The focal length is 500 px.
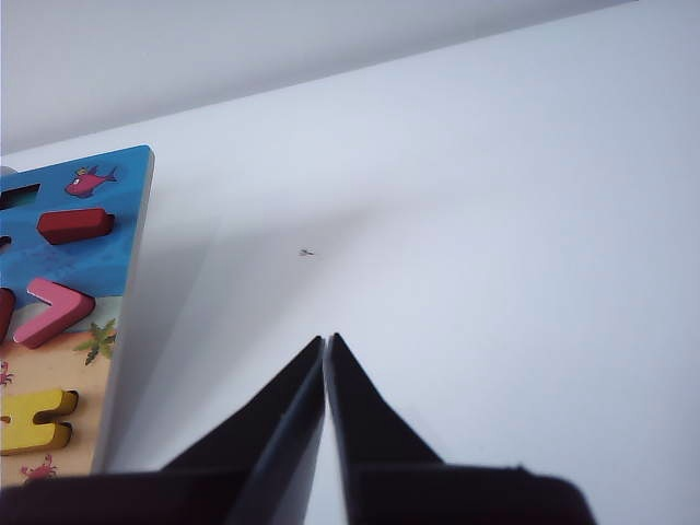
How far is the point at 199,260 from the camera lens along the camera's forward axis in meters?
0.311

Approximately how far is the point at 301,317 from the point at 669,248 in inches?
6.90

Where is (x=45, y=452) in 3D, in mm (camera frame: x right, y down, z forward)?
(-126, 78, 203)

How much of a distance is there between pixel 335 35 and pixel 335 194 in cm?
27.2

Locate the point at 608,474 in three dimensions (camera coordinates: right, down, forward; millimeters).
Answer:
(82, 70, 163)

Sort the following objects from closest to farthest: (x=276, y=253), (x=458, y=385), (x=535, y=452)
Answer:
1. (x=535, y=452)
2. (x=458, y=385)
3. (x=276, y=253)

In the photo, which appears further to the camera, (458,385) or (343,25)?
(343,25)

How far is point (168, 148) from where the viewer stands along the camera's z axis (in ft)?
1.562

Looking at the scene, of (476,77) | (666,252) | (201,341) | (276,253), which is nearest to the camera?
(666,252)

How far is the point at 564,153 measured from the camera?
0.308m

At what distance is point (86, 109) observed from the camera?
573 mm

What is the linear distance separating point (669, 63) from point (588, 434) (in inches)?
12.61

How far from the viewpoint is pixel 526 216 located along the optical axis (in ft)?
0.885

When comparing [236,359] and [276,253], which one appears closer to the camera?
[236,359]

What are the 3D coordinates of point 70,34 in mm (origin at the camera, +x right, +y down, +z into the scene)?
(-293, -232, 512)

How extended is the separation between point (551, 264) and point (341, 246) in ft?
0.372

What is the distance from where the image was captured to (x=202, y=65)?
1.782ft

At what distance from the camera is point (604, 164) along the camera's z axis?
0.289m

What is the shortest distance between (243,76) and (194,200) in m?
0.237

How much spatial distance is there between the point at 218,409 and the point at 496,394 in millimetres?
117

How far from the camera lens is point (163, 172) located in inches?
17.10

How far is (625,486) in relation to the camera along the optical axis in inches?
6.28

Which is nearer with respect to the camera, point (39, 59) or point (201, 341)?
point (201, 341)
